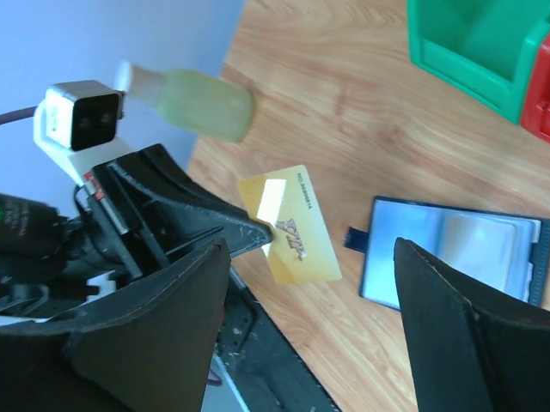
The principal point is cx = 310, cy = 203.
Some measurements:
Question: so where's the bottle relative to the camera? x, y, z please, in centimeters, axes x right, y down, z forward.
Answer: (-15.2, -14.0, 51.3)

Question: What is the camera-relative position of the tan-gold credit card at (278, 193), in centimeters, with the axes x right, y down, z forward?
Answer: (-2.2, -0.7, 24.4)

